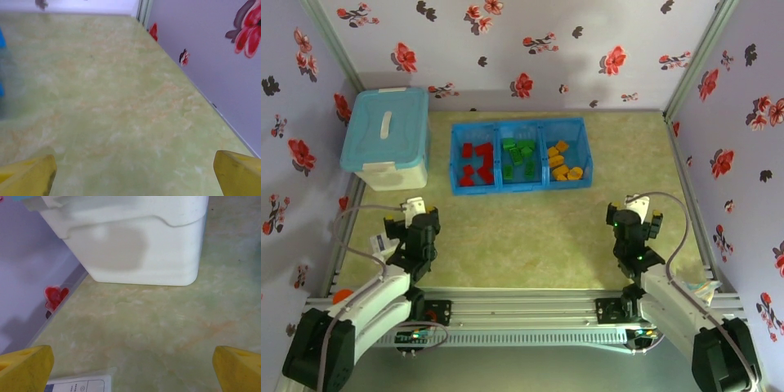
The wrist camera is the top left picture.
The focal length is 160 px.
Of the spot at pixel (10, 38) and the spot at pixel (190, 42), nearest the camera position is the spot at pixel (10, 38).
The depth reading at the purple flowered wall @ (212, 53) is 35.8 centimetres.
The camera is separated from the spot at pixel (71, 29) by 40.4 centimetres.
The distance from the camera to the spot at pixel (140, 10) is 55.1 centimetres.
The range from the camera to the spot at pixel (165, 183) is 19.1 centimetres.
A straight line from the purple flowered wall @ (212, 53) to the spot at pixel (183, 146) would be 24.0 centimetres long.
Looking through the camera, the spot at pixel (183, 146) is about 23.0 centimetres away.
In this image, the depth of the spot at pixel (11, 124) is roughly 20.8 centimetres.
